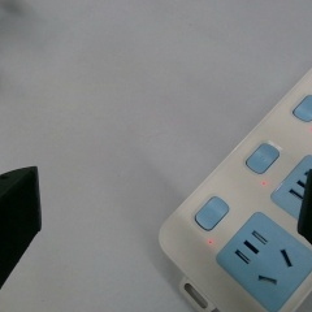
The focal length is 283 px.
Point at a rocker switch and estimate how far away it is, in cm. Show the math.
Location: (212, 212)
Edge pixels: (199, 225), (222, 201)
Apparent size = √((222 − 199)² + (225 − 201)²) = 33 px
True size ≈ 1.8 cm
Distance = focal length × true size / apparent size = 283 × 1.8 / 33 = 15.4 cm
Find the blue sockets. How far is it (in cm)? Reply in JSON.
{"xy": [267, 257], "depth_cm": 13.2}
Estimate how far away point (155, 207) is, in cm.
18.9
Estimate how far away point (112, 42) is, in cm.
27.0
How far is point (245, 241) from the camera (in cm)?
13.7
